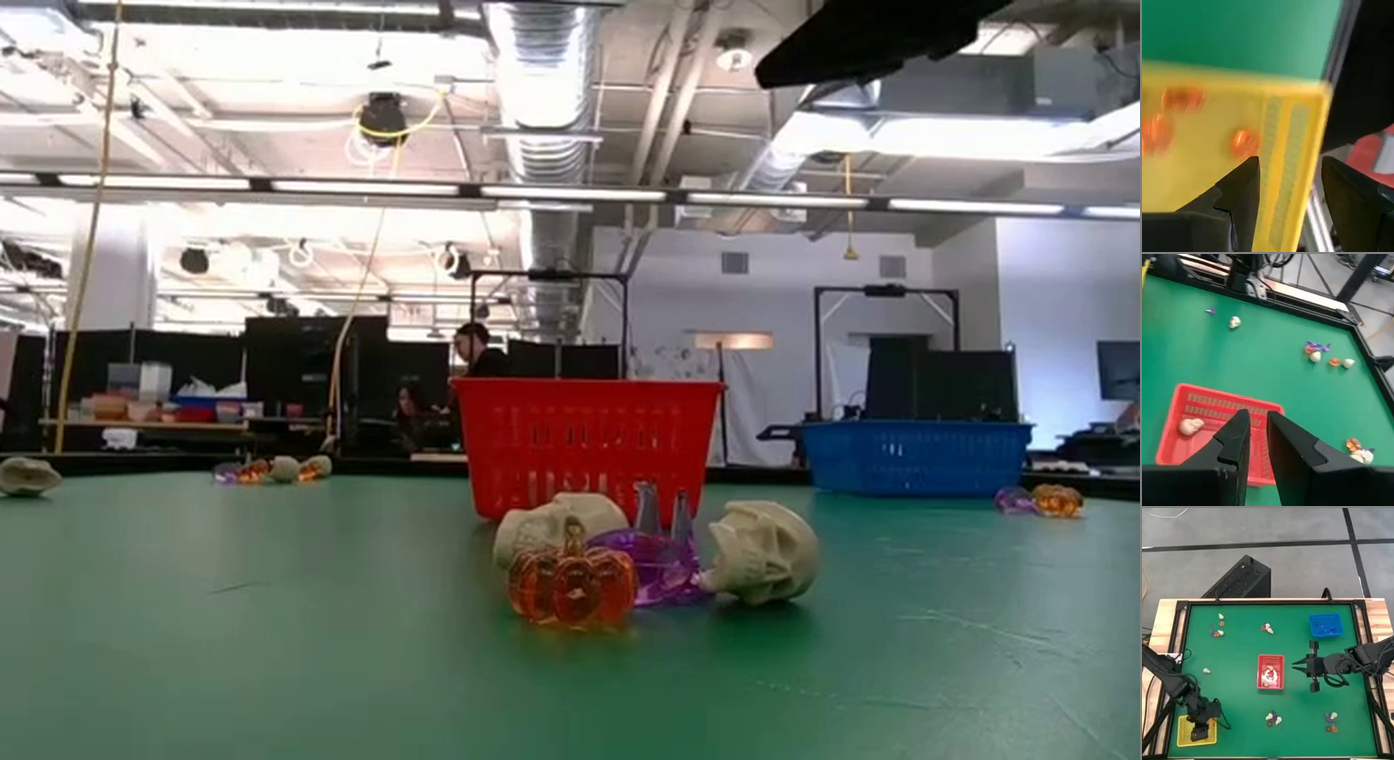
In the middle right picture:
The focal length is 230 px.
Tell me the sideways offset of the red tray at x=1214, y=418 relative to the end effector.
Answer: left: 1.8 inches
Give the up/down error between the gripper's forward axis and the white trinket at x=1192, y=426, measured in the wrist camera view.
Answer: down: 4.4 inches
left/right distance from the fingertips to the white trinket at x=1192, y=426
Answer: left: 2.9 inches
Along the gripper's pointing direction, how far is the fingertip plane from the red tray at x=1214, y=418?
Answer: 8.0 inches
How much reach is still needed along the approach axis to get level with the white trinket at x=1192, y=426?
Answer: 6.8 inches
